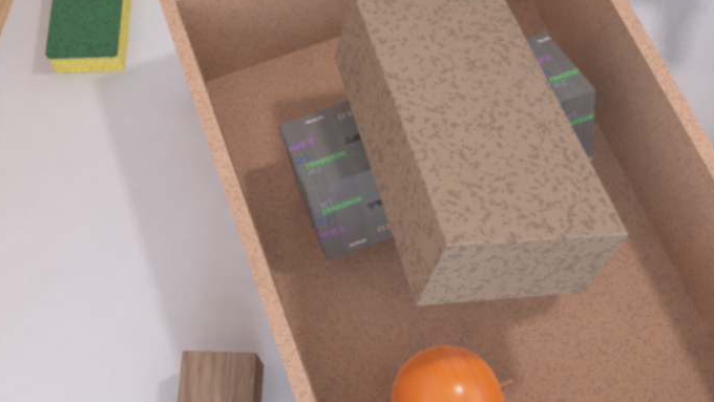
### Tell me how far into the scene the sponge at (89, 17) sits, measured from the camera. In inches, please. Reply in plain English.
It's 28.6 inches away.

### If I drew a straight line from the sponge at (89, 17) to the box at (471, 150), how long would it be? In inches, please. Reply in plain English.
Around 14.8 inches, point to point.

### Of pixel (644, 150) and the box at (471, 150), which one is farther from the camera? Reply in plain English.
Pixel (644, 150) lies farther out.

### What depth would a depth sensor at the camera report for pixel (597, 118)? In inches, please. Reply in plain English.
Roughly 27.7 inches.

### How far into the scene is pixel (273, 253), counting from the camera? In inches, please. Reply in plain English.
Roughly 26.6 inches from the viewpoint.

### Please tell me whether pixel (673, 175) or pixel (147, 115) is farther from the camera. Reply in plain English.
Pixel (147, 115), I'd say.

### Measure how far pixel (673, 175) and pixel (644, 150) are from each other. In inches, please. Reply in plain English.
They're about 1.5 inches apart.

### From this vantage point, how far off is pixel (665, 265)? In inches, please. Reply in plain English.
Approximately 26.2 inches.

